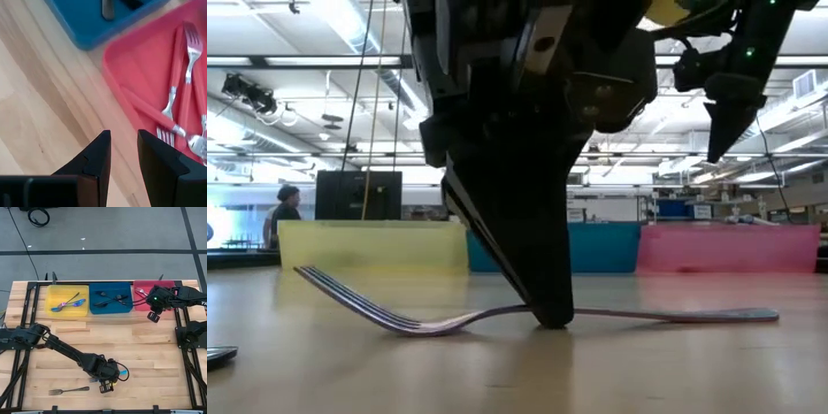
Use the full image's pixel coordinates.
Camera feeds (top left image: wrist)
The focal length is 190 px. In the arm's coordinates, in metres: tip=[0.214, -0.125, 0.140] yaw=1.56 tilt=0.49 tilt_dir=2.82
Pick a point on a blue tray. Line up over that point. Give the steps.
Blue tray: pixel (92, 26)
Where the gripper would land: (99, 129)
Offset right in the picture ≈ -0.012 m
Offset up in the picture ≈ 0.145 m
Picture right, in the arm's axes = (cos(yaw), sin(yaw)) = (cos(1.56), sin(1.56)) = (0.011, 1.000)
Picture up, in the arm's axes = (-sin(yaw), cos(yaw)) = (-1.000, 0.011)
Move = offset right × picture right + offset up × picture up = -0.012 × (0.011, 1.000) + 0.145 × (-1.000, 0.011) = (-0.145, -0.010) m
Target = tip + move = (0.214, -0.125) + (-0.145, -0.010) = (0.069, -0.135) m
Length of the move = √((-0.145)² + (-0.010)²) = 0.145 m
Already lined up (within 0.02 m)? 0.145 ≥ 0.02, so no
